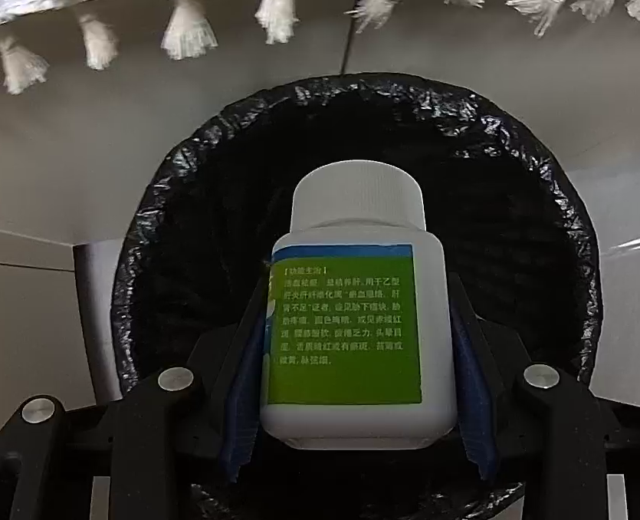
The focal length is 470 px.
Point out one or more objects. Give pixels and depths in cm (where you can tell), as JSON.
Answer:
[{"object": "white pill bottle", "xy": [356, 311], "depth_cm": 9.6}, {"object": "black-lined trash bin", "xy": [360, 151]}]

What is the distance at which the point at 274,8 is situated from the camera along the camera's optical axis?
125 millimetres

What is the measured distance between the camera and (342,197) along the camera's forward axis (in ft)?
0.368

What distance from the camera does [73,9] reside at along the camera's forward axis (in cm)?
10.8

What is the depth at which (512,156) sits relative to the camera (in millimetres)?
250

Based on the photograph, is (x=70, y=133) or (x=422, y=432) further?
(x=70, y=133)

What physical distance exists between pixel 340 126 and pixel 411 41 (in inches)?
2.78

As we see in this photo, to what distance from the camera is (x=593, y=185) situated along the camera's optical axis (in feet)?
2.960

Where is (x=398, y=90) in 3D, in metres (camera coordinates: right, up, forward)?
(0.043, 0.092, 0.244)

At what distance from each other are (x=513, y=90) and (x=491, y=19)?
0.370 feet

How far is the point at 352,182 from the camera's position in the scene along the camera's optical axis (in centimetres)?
11.3

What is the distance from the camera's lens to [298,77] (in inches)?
9.49

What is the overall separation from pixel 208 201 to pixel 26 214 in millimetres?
342

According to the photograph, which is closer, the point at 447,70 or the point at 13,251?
the point at 447,70

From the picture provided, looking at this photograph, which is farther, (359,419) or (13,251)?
(13,251)

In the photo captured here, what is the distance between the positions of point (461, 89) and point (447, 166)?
5.3 centimetres

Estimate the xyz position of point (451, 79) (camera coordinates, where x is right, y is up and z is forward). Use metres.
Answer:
(0.079, 0.107, 0.261)

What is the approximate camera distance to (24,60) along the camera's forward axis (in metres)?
0.119
